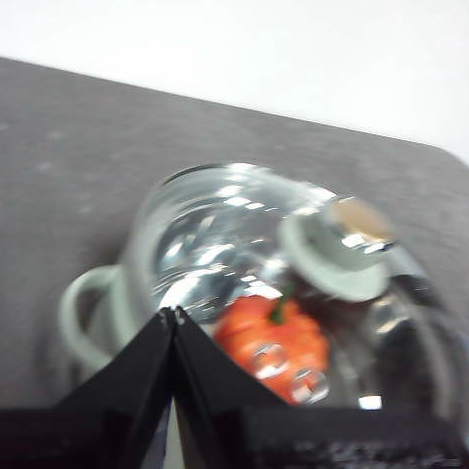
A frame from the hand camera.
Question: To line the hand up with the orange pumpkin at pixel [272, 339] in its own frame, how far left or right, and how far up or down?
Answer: 67 mm to the right; 101 mm down

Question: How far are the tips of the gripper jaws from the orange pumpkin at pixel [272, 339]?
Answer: 185 mm

